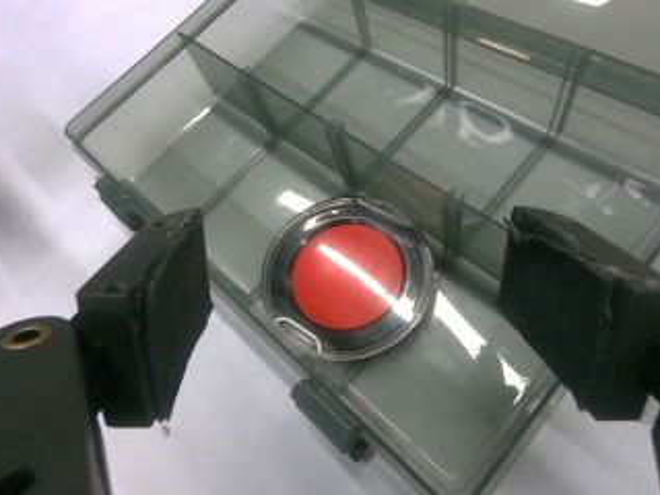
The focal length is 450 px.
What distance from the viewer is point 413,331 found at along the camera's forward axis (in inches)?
6.10

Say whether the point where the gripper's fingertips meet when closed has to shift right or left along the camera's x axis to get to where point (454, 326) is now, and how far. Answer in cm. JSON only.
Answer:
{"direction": "right", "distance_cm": 3.5}

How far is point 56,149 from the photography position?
24.4 cm

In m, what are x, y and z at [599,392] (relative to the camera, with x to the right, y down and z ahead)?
(0.043, 0.024, 0.073)

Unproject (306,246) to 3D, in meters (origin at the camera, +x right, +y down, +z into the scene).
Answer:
(-0.009, 0.000, 0.168)

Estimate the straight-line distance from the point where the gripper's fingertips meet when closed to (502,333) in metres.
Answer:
0.07

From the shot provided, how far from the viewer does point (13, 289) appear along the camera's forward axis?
0.681 feet

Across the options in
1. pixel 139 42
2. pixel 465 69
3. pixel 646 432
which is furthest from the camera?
pixel 139 42

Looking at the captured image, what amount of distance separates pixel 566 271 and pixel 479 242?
0.196ft

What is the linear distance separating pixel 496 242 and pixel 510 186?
48mm

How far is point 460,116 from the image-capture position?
0.616 ft

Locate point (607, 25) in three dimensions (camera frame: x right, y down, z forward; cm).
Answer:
(11.9, -9.5, 19.2)

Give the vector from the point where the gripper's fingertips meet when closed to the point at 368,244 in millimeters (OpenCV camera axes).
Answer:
(7, -8, 51)

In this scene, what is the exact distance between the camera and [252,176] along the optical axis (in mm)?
200

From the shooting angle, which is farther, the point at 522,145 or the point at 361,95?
the point at 361,95

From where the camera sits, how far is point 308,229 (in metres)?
0.17

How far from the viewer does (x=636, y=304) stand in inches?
2.62

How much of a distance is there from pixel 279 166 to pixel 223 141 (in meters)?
0.04

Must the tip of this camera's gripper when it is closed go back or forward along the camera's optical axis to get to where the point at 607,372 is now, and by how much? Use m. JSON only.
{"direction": "back", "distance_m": 0.041}

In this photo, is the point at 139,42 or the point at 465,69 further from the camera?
the point at 139,42

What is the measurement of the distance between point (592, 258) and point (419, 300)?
0.08 m

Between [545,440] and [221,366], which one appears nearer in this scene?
[545,440]

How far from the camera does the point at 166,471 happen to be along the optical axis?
0.15 m

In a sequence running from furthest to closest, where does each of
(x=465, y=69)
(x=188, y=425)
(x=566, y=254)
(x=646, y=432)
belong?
1. (x=465, y=69)
2. (x=188, y=425)
3. (x=646, y=432)
4. (x=566, y=254)

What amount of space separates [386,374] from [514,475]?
0.05m

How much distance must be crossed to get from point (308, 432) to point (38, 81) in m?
0.27

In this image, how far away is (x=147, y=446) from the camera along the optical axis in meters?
0.16
